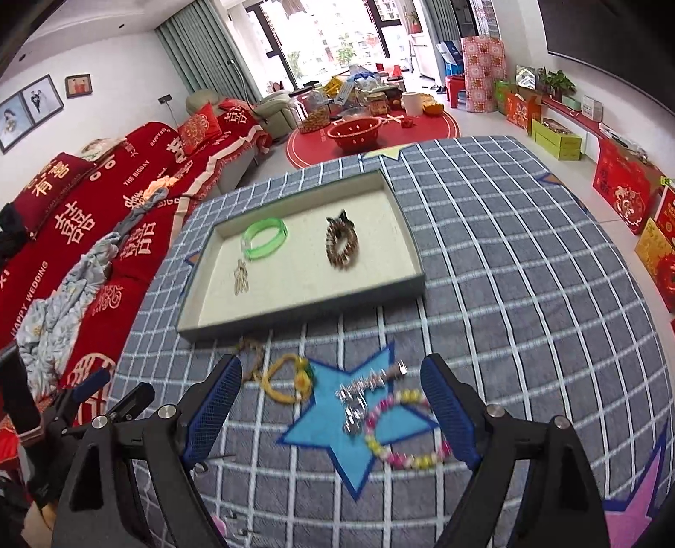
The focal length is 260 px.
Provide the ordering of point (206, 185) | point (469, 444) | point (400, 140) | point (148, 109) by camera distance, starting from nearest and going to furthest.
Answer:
point (469, 444) → point (400, 140) → point (206, 185) → point (148, 109)

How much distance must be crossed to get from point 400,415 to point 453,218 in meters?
0.238

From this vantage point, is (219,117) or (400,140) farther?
(219,117)

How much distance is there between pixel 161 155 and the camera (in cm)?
158.5

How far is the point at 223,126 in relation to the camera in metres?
1.770

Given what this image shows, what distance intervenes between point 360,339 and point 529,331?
16.0 cm

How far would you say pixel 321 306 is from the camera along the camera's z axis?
24.3 cm

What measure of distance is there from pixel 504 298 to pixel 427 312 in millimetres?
79

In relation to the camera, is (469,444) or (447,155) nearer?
(469,444)

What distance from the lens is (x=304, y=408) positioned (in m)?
0.207

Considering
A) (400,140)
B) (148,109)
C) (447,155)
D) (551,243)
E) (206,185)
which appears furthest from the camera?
(148,109)

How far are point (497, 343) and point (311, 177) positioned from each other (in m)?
0.426

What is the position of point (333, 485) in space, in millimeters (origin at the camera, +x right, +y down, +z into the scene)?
(-2, 164, 156)

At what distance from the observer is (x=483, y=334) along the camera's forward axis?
0.659ft

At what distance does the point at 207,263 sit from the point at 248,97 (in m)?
3.294

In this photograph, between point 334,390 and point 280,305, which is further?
point 280,305

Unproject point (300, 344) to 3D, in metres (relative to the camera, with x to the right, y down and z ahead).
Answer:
(-0.037, 0.070, 0.251)

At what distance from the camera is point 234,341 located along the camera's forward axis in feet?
0.911

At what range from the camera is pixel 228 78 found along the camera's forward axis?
2.376m

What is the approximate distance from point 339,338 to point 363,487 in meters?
0.138

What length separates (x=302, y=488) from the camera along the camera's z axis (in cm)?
15.8

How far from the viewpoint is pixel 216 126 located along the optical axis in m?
1.758

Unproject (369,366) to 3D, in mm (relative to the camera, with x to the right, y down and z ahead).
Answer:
(28, 80, 217)
